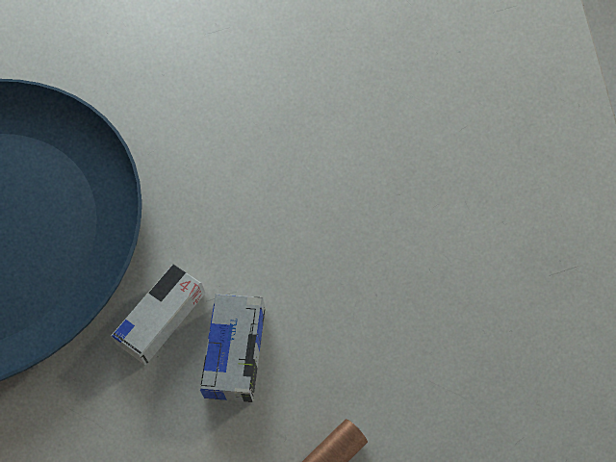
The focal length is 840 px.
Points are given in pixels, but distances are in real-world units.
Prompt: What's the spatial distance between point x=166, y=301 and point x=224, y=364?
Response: 5.6 centimeters

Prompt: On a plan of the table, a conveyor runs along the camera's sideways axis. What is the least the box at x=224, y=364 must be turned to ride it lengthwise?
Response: 84 deg

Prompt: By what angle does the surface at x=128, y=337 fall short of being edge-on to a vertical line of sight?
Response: 90 deg

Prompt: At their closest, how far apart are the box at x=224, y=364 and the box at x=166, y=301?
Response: 1.2 centimeters

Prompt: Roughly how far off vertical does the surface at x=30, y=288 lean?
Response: 90 deg

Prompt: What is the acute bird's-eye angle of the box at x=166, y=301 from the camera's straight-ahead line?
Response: 40 deg

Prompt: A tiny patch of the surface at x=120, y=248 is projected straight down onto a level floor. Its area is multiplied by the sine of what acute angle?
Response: 64 deg

